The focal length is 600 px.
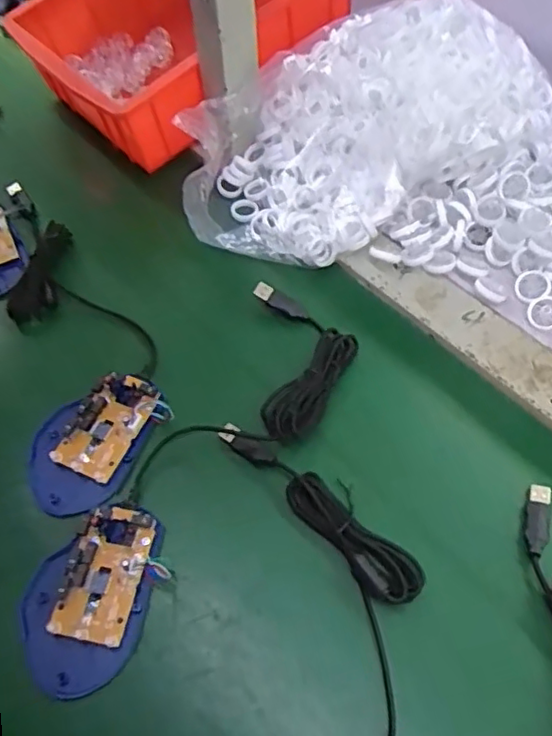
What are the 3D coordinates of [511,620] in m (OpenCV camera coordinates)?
(0.142, 0.152, 0.361)

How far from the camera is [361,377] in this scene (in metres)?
0.456

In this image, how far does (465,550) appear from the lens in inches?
15.10

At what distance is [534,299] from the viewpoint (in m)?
0.479

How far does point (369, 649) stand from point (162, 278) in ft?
1.146

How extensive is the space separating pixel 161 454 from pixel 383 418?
0.161m

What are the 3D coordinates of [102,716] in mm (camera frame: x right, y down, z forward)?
(-97, 195, 336)

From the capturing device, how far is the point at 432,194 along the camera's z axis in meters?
0.547

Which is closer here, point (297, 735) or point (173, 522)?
point (297, 735)

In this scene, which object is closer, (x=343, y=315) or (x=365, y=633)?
(x=365, y=633)

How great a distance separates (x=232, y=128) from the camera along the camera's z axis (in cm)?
55.1

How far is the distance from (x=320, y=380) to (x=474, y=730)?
0.762ft

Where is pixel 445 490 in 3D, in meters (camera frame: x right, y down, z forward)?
(0.114, 0.083, 0.406)

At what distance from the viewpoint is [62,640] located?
0.355 m

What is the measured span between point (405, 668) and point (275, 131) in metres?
0.465

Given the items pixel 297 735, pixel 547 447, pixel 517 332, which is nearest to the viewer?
pixel 297 735

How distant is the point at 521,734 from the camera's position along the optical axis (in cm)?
32.7

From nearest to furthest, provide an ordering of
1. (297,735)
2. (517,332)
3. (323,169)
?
(297,735) < (517,332) < (323,169)

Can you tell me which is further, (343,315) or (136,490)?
(343,315)

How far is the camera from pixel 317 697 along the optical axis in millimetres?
341

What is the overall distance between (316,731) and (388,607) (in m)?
0.079

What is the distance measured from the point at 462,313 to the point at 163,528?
0.284m

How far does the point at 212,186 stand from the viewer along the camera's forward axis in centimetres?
55.7
